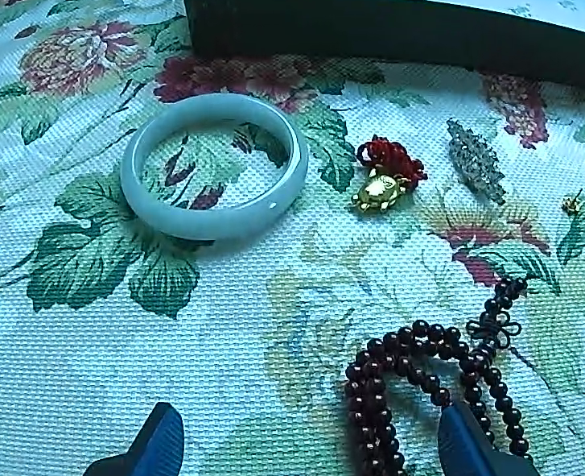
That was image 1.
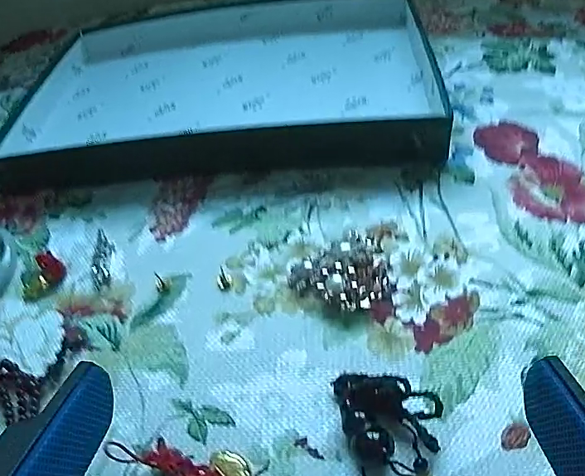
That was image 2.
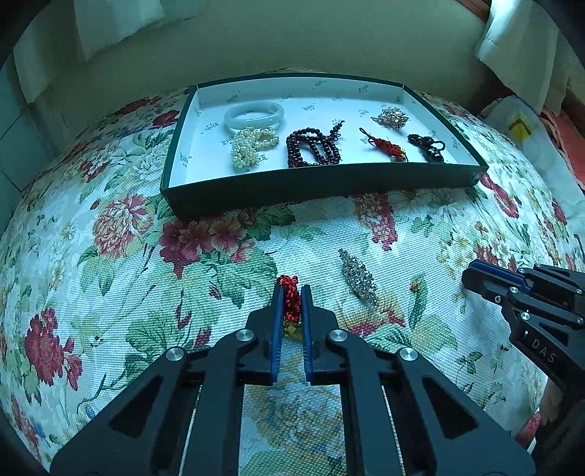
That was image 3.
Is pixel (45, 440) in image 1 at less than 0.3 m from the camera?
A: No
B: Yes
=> B
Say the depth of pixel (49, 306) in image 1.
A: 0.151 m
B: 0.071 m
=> A
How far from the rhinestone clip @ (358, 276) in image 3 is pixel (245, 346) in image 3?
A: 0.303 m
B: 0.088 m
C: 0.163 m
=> B
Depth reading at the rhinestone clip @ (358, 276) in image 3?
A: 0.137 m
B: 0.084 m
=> A
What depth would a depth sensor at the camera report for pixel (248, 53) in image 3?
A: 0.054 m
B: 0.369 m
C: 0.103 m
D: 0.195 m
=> B
